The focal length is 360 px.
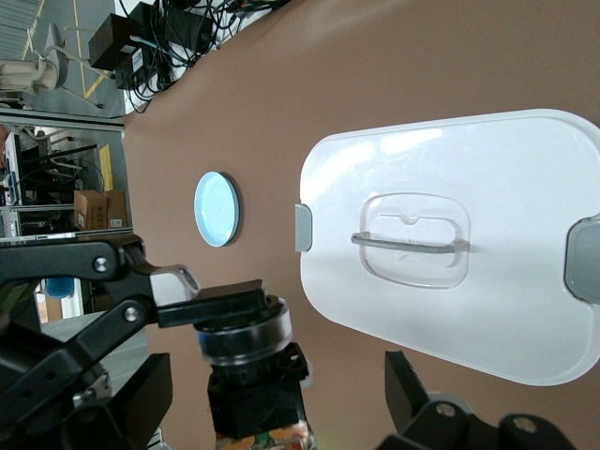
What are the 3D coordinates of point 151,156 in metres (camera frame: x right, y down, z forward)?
(-0.483, -0.225, 1.156)

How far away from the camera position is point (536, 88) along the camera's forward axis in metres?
0.42

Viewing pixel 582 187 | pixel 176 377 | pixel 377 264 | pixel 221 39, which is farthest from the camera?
pixel 176 377

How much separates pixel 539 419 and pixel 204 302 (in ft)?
0.32

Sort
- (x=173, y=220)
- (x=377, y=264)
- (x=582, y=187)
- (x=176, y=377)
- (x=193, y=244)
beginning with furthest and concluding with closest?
(x=176, y=377), (x=173, y=220), (x=193, y=244), (x=377, y=264), (x=582, y=187)

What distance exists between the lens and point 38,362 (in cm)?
10.2

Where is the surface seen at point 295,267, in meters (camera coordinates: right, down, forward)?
(-0.013, 0.082, 0.724)

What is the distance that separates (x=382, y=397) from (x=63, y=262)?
1.987ft

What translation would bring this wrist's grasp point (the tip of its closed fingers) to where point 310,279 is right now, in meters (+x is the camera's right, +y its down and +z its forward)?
(0.022, 0.011, 0.317)

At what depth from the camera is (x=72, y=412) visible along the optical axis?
0.342ft

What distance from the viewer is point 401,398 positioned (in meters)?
0.12

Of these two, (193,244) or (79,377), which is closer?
(79,377)

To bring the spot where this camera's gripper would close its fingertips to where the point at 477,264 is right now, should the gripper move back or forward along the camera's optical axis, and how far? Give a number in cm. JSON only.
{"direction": "forward", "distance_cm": 16.8}

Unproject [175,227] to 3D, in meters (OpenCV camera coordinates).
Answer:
(-0.376, 0.002, 1.076)

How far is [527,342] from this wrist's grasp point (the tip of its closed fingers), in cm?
25.3

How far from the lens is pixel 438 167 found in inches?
13.76

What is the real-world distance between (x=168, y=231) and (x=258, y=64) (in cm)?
59.8

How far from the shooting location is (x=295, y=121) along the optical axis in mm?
691

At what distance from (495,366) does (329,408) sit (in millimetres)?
441

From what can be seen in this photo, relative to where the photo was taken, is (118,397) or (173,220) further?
(173,220)

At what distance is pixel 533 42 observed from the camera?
0.41 meters

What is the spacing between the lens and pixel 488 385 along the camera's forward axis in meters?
0.48

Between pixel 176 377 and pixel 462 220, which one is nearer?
pixel 462 220

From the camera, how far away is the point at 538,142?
289mm

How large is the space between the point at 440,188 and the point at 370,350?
35.8cm

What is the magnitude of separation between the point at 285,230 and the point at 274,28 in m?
0.40

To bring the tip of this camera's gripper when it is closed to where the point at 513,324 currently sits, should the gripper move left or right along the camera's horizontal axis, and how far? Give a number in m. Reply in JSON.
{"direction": "right", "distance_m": 0.195}
